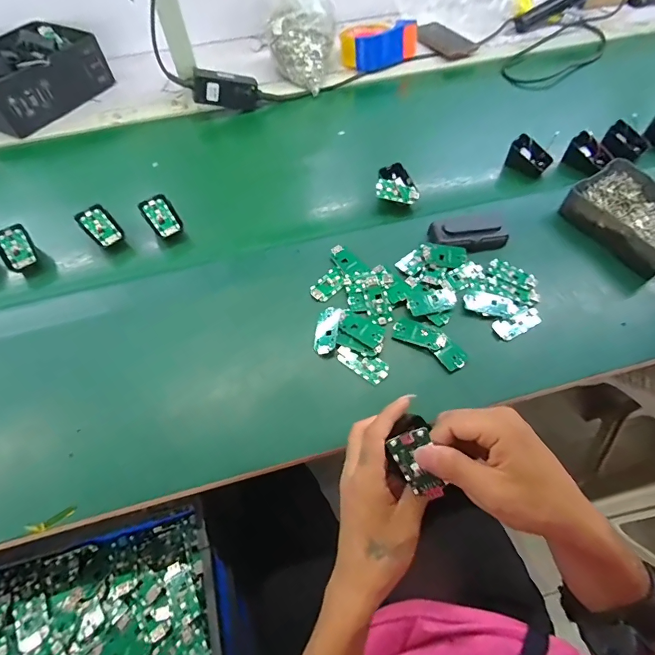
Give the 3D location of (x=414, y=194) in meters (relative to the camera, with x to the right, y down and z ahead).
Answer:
(0.133, -0.202, 0.609)

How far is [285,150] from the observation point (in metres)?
0.883

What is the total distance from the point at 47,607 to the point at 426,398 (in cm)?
48.1

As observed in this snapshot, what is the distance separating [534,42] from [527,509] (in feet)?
3.496

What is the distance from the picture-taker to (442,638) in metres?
0.441

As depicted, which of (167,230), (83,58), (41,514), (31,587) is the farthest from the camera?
(83,58)

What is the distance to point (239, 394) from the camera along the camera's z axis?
0.483m

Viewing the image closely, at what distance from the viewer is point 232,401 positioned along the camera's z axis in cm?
48.0

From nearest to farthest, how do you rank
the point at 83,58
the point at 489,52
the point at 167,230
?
the point at 167,230, the point at 83,58, the point at 489,52

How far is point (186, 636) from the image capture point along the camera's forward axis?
1.399ft

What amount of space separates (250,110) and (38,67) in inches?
14.83

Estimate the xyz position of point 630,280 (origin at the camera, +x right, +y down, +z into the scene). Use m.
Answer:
(0.415, -0.064, 0.549)

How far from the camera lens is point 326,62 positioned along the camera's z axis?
811 mm

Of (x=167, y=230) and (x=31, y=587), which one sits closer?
(x=31, y=587)

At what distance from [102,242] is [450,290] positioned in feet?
1.617

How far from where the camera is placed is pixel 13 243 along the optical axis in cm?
56.9

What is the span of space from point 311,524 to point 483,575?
0.220 m

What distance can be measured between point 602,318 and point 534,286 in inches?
3.62

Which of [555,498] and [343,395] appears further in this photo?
[343,395]

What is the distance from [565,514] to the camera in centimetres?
26.7

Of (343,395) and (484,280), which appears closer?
(343,395)

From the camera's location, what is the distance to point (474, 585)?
1.608 ft

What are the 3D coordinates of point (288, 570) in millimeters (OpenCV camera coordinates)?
(-49, 301, 496)
